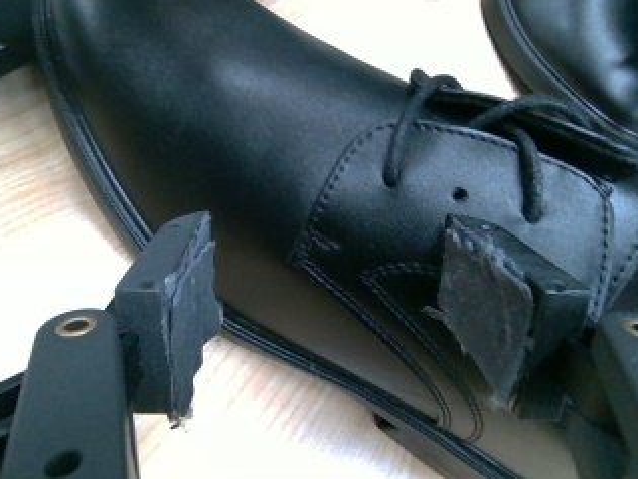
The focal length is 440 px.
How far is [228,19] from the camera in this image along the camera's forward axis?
0.140 meters

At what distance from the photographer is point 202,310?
0.091m

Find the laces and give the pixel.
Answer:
[502, 111]

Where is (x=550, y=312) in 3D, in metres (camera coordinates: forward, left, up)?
(0.071, -0.036, -0.011)

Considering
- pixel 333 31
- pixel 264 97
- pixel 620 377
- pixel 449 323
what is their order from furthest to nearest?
pixel 333 31, pixel 264 97, pixel 449 323, pixel 620 377

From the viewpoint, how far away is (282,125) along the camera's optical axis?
12.4 cm

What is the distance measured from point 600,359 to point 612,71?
0.923ft

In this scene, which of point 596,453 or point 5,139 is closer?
point 596,453

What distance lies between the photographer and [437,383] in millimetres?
115

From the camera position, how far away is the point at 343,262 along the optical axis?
0.391 ft

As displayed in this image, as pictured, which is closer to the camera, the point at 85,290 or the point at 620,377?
the point at 620,377

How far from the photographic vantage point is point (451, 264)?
0.308 ft

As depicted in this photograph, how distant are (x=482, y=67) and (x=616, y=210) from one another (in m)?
0.211

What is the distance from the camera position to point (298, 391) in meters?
0.166

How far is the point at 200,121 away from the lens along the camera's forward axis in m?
0.130

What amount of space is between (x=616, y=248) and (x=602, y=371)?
55 millimetres

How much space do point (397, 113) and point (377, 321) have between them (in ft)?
0.185

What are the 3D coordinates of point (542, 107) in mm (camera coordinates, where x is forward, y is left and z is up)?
(111, -54, 32)
